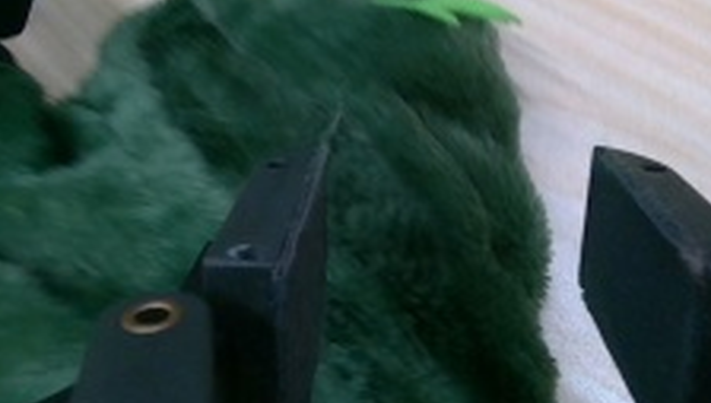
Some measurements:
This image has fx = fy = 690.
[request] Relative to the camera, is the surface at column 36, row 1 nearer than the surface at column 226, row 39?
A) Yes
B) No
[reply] B
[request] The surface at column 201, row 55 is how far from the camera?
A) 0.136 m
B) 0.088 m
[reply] A
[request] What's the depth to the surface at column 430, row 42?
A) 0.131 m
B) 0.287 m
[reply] A
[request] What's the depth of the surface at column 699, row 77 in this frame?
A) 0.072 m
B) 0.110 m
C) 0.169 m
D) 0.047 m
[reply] C
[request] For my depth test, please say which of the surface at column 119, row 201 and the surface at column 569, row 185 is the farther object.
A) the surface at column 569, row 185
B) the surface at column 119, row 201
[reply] A
